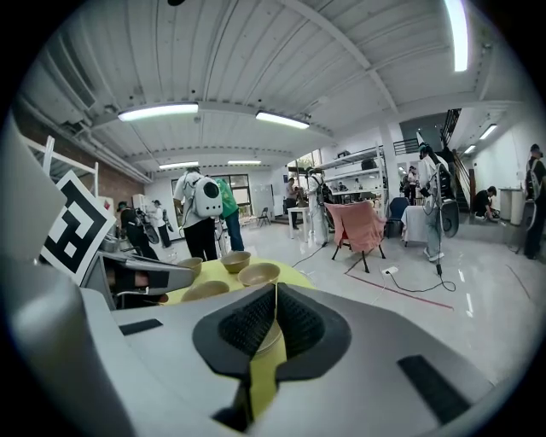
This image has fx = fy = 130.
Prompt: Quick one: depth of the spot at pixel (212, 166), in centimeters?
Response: approx. 455.0 centimeters

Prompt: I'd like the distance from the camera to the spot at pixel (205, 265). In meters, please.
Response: approx. 0.510 meters

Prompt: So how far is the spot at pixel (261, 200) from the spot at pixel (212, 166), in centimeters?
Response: approx. 236.5 centimeters

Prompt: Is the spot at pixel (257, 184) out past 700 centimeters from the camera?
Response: nope

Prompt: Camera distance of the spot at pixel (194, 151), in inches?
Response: approx. 122.8 inches

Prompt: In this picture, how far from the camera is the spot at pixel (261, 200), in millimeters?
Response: approx. 5166 millimeters

